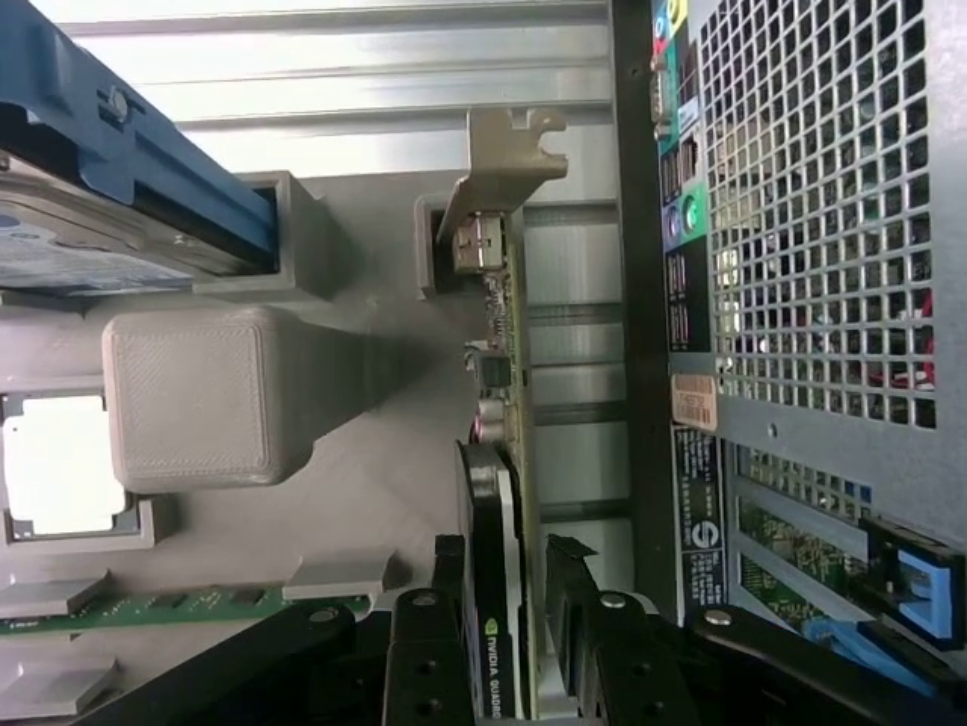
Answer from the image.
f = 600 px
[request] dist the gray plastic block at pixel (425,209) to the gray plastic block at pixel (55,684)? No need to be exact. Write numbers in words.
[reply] twenty-two centimetres
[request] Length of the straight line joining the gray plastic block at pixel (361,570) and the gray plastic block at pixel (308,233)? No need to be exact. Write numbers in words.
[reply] twelve centimetres
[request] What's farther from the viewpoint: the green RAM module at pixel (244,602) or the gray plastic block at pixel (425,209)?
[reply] the green RAM module
